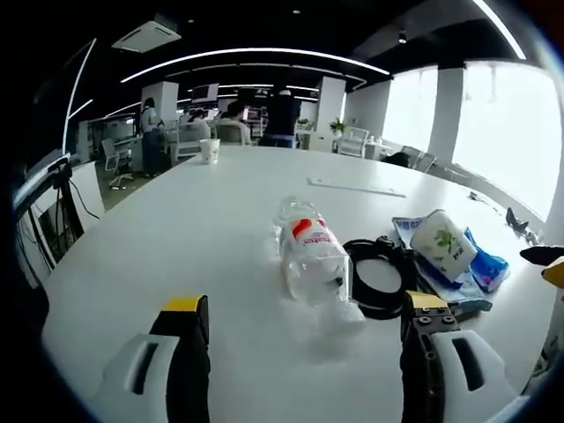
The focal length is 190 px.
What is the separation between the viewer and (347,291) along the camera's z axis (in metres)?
0.144

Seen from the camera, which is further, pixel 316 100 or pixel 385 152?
pixel 316 100

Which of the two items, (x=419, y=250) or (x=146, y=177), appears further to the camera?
(x=146, y=177)

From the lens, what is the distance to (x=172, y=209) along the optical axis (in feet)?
0.912

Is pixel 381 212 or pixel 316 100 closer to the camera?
pixel 381 212

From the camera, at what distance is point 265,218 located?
28.9 centimetres

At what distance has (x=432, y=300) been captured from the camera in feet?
0.249

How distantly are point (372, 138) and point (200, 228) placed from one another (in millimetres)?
3757

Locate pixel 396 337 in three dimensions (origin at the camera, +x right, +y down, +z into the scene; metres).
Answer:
(0.088, 0.110, 0.127)

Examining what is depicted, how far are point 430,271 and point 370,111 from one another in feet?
17.492

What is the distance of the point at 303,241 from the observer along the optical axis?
16.2 centimetres

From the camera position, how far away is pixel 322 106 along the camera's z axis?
4.799 m

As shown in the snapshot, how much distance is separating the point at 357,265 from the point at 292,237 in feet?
0.313

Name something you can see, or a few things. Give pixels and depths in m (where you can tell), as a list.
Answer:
- black ring (377, 275)
- table (176, 229): 0.232 m

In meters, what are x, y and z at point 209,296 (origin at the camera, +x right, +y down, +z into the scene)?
(-0.085, 0.075, 0.150)

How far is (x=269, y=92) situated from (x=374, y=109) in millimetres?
2957

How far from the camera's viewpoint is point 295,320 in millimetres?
144

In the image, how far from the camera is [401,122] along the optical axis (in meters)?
3.116
